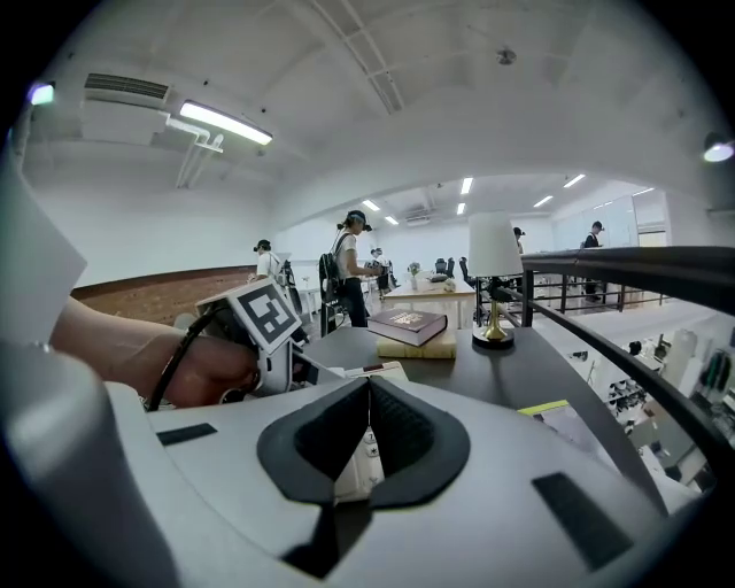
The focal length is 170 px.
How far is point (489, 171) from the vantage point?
1.727m

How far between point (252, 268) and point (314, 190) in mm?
1935

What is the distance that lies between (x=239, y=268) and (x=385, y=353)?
3.507 metres

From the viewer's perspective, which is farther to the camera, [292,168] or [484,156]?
[292,168]

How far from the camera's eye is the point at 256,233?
3.049 m

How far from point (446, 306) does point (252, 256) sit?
3.479 meters

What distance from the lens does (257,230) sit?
10.067ft

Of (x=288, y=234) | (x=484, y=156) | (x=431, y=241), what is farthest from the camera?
(x=431, y=241)

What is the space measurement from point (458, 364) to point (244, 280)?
12.090ft

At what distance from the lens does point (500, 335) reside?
0.430 m

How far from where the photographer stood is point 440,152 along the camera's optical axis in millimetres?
1882

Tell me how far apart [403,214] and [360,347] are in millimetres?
5659

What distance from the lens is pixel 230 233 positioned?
2576 mm

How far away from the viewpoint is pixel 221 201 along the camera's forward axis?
233.6 cm

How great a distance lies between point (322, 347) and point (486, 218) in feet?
2.144

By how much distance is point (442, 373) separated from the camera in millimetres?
366

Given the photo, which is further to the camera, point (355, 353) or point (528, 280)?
point (528, 280)

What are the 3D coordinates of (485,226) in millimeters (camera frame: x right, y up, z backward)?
(306, 174, -392)

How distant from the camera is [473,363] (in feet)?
1.238

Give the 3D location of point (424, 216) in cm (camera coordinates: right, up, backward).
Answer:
(175.1, 243.4, -513.6)

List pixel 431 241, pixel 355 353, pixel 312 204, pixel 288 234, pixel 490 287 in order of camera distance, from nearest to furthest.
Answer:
1. pixel 490 287
2. pixel 355 353
3. pixel 312 204
4. pixel 288 234
5. pixel 431 241

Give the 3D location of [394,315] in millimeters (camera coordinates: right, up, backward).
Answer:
(83, -76, -569)

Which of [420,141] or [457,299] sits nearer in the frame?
[457,299]
